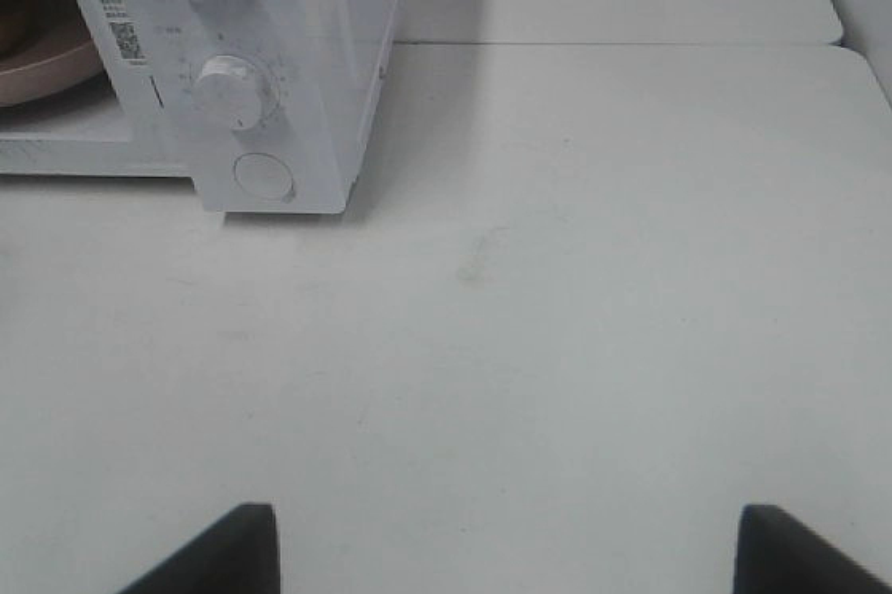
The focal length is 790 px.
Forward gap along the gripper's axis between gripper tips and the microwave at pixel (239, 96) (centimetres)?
35.7
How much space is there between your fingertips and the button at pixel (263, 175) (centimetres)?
42.8
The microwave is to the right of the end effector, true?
no
